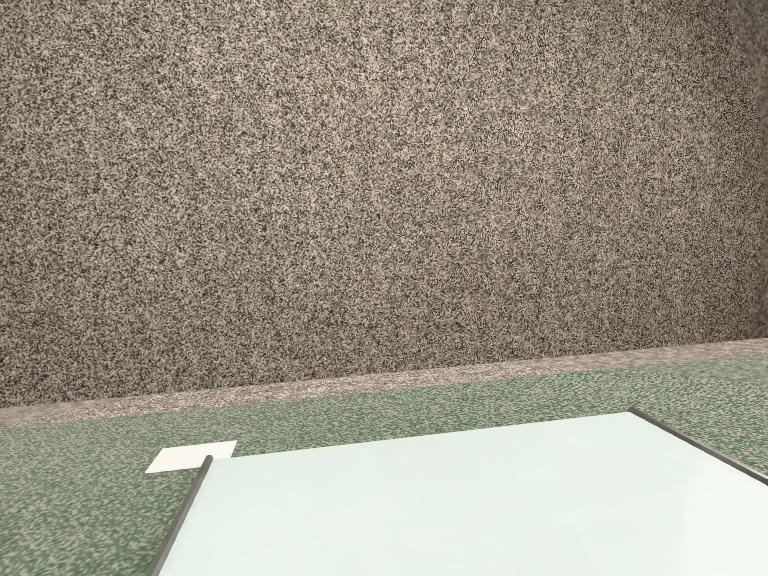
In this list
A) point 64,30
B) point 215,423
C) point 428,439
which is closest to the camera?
point 428,439

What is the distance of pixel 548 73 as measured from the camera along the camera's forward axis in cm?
157.1

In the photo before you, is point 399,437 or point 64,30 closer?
point 399,437

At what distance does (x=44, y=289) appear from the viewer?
4.545 feet

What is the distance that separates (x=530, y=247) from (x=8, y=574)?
5.182ft

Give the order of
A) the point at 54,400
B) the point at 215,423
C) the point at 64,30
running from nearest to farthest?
the point at 215,423 → the point at 64,30 → the point at 54,400

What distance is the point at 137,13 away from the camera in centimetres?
134.9

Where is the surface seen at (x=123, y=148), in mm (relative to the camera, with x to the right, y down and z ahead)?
(-824, -441, 1380)

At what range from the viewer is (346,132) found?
148.2 cm

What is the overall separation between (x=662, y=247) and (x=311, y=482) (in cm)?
176.3

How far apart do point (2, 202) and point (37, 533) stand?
1.372 metres

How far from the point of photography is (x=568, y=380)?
73.1 cm

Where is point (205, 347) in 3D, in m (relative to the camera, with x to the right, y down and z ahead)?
(-0.605, 0.202, 1.480)

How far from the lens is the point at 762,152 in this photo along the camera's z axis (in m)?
1.739

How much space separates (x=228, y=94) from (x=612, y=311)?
1597 millimetres

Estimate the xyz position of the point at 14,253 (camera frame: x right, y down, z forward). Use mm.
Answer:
(-1153, -108, 1362)

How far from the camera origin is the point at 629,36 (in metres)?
1.604

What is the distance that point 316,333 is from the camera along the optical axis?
5.032 feet

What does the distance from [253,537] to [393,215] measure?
127.1 centimetres

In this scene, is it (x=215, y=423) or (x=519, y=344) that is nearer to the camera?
(x=215, y=423)

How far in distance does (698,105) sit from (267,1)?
1619mm

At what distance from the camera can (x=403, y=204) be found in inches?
60.48
